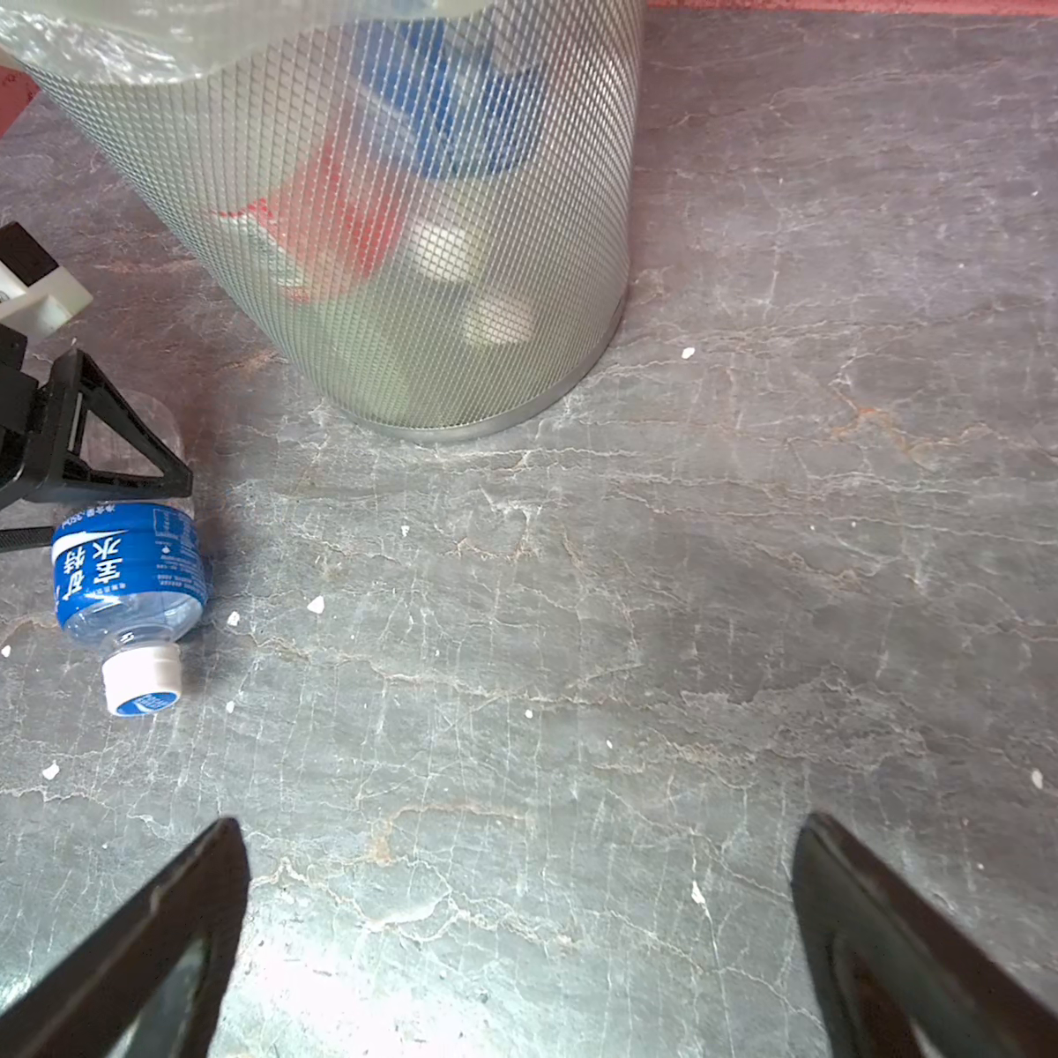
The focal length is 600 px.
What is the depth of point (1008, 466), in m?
0.279
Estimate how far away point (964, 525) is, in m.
0.273
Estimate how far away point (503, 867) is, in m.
0.257
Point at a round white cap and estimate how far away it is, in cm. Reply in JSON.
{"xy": [144, 677], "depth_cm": 28.1}
